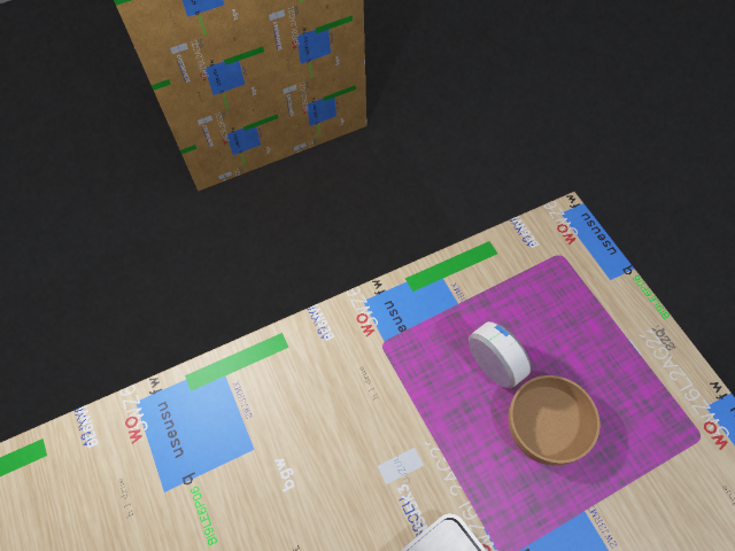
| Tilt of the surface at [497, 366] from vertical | 1° |
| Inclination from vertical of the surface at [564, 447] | 90° |
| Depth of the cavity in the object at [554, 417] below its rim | 2.9 centimetres |
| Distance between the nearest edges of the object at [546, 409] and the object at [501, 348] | 0.5 centimetres |
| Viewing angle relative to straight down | 28° |
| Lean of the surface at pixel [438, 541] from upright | 90° |
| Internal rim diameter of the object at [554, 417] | 10.4 centimetres |
